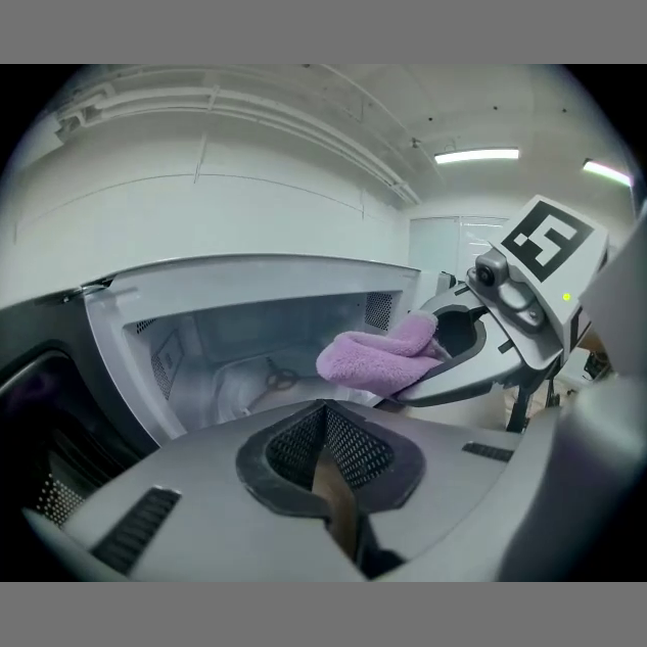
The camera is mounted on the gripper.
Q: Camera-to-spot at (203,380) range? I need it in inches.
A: Around 9.6in
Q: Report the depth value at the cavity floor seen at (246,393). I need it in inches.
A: Around 9.5in
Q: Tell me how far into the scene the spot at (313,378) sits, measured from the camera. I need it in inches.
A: Around 11.5in
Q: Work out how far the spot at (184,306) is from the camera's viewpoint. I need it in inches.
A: Around 2.9in
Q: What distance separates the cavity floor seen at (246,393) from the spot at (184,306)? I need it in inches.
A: Around 8.7in
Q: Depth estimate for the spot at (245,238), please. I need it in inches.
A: Around 57.7in
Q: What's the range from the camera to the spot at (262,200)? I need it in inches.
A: Around 56.5in
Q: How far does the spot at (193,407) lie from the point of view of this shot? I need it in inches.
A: Around 6.7in
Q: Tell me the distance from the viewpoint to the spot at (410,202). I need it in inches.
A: Around 100.9in
